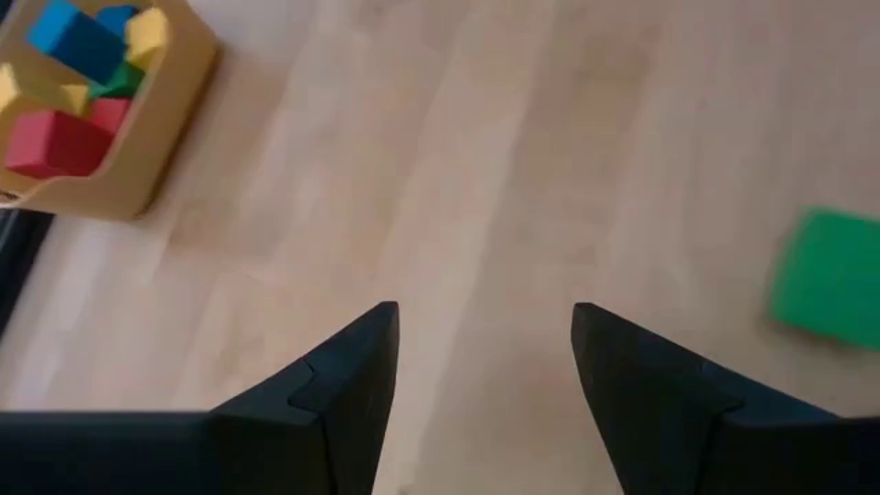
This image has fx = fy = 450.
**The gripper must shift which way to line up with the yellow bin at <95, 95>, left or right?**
left

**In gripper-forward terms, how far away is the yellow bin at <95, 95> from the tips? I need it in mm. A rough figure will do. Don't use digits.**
one hundred seventy-seven millimetres

